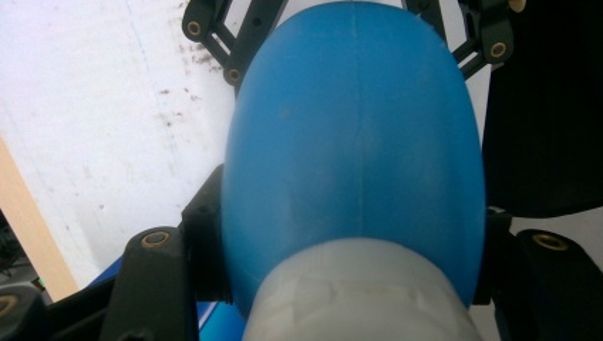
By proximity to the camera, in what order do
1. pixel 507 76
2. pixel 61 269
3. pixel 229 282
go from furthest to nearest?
pixel 61 269
pixel 507 76
pixel 229 282

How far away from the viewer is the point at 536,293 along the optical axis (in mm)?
60

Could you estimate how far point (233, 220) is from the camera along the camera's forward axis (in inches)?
2.88

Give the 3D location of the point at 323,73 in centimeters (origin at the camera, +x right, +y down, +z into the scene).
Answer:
(0.5, -2.2, 6.9)

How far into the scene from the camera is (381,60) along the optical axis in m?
0.069

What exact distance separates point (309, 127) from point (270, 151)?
10 millimetres

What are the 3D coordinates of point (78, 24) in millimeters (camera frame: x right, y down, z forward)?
(-205, -135, 282)

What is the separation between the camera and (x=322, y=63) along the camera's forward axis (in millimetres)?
70

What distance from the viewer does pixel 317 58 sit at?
2.76 inches

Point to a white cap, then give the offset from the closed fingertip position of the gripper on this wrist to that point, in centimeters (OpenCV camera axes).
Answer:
(356, 301), offset (-0.1, 1.3, -6.4)

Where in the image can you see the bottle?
(356,142)

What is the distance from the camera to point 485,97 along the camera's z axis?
0.255 m

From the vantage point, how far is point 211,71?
0.281 m

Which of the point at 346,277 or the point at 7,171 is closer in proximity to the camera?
the point at 346,277

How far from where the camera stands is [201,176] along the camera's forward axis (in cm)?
32.8

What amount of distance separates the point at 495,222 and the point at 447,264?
2.3 cm

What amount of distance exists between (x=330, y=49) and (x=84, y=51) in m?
0.319

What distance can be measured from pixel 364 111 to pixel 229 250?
0.046 m

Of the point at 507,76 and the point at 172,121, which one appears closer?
the point at 172,121
